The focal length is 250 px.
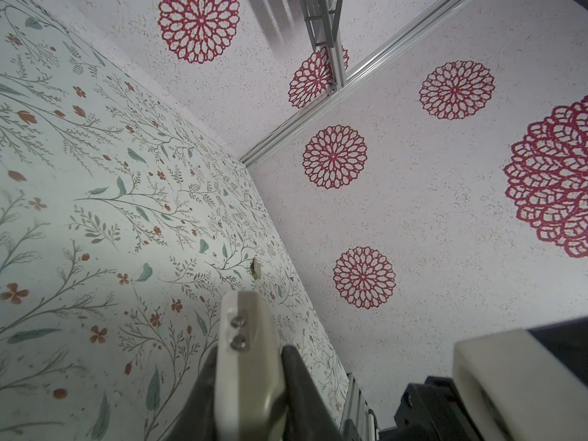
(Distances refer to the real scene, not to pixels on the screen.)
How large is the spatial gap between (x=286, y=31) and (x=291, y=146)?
356 mm

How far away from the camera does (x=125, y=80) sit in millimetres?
409

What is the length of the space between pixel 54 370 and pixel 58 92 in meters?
0.29

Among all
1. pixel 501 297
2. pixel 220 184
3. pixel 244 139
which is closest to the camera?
pixel 220 184

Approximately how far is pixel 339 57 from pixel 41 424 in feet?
2.82

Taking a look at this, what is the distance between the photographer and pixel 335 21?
0.56m

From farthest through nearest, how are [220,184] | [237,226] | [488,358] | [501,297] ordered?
[501,297] > [220,184] > [237,226] > [488,358]

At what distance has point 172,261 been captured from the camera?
294mm

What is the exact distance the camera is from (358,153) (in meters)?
0.85

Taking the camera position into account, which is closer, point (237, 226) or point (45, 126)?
point (45, 126)

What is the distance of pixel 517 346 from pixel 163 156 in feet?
1.48

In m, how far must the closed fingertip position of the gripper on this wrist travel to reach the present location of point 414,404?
0.11

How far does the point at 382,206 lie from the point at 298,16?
529 mm

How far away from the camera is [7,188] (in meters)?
0.16

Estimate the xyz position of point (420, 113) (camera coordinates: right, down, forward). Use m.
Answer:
(0.367, -0.301, 0.808)

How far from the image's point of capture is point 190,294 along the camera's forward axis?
29.5 cm

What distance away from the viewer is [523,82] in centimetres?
74.7

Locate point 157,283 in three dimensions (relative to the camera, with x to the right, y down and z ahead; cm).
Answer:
(-15.2, 6.6, 25.5)

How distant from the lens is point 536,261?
2.268ft

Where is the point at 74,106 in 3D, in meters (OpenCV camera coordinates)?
(-0.271, -0.133, 0.265)

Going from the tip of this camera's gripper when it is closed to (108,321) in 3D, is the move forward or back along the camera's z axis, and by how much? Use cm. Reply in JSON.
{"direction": "forward", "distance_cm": 9.4}

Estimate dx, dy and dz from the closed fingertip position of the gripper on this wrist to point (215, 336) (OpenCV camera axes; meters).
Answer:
(-0.084, 0.087, 0.207)

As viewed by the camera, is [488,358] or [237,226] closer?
[488,358]

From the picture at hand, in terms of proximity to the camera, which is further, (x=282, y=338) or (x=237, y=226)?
(x=237, y=226)

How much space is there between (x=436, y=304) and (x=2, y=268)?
0.84m

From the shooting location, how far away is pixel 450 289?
0.73 m

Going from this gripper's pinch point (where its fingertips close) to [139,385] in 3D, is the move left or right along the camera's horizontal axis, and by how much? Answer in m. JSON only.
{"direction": "left", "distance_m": 0.111}
